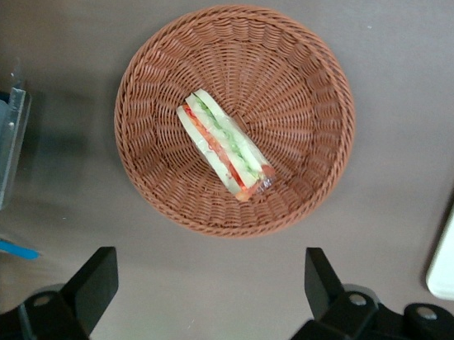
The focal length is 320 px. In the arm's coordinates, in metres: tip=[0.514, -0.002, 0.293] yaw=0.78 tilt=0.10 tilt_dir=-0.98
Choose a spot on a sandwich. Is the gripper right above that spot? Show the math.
Sandwich: pixel (225, 146)
Spot straight below the gripper: (228, 151)
Error right in the picture ≈ -0.004 m
Error up in the picture ≈ 0.004 m
Picture right, in the arm's axes = (cos(yaw), sin(yaw)) = (cos(0.78), sin(0.78)) = (0.711, 0.703)
Picture up, in the arm's axes = (-sin(yaw), cos(yaw)) = (-0.703, 0.711)
Move = error right × picture right + error up × picture up = -0.004 × (0.711, 0.703) + 0.004 × (-0.703, 0.711) = (-0.006, 0.000) m
New position = tip + move = (0.514, -0.002) + (-0.006, 0.000) = (0.508, -0.002) m
Length of the move = √((-0.006)² + 0.000²) = 0.006 m
Lined up (within 0.02 m)? 0.006 < 0.02, so yes
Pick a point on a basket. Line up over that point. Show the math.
Basket: pixel (140, 96)
Spot straight below the gripper: (228, 151)
Error right in the picture ≈ -0.111 m
Error up in the picture ≈ 0.055 m
Picture right, in the arm's axes = (cos(yaw), sin(yaw)) = (cos(0.78), sin(0.78)) = (0.711, 0.703)
Picture up, in the arm's axes = (-sin(yaw), cos(yaw)) = (-0.703, 0.711)
Move = error right × picture right + error up × picture up = -0.111 × (0.711, 0.703) + 0.055 × (-0.703, 0.711) = (-0.118, -0.039) m
New position = tip + move = (0.514, -0.002) + (-0.118, -0.039) = (0.396, -0.041) m
Length of the move = √((-0.118)² + (-0.039)²) = 0.124 m
Lined up before moving (within 0.02 m)? 0.124 ≥ 0.02, so no
